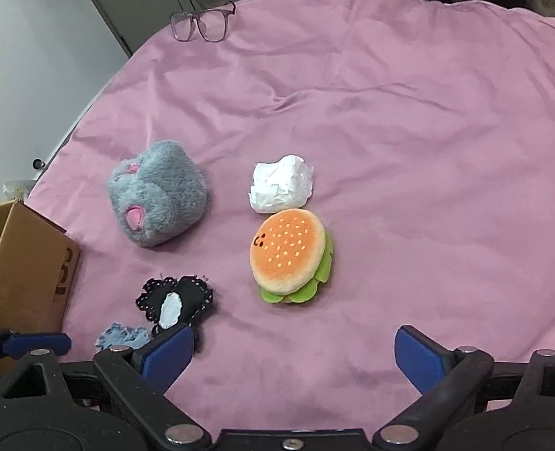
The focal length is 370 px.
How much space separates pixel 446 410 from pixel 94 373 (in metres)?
0.081

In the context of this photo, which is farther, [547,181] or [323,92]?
[323,92]

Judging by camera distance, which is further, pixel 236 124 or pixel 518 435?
pixel 236 124

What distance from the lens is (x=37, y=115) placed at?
1197 millimetres

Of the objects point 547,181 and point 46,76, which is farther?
point 46,76

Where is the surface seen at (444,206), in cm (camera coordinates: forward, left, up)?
(23.2, -11.4, 1.4)

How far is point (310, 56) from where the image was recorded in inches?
14.74

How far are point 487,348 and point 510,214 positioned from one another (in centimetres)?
9.5

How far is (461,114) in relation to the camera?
270mm

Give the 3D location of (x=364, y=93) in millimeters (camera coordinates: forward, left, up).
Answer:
(318, -79, 123)

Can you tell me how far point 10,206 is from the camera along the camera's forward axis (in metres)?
0.279

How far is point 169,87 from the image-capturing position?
1.423 feet

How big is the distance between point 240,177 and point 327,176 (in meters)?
0.079

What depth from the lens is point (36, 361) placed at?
2.92 inches

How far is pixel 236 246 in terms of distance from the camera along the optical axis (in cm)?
27.7

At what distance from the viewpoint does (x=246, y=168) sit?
0.321 meters

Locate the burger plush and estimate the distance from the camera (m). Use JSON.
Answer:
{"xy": [289, 255], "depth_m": 0.220}

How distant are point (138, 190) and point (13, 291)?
0.493 ft
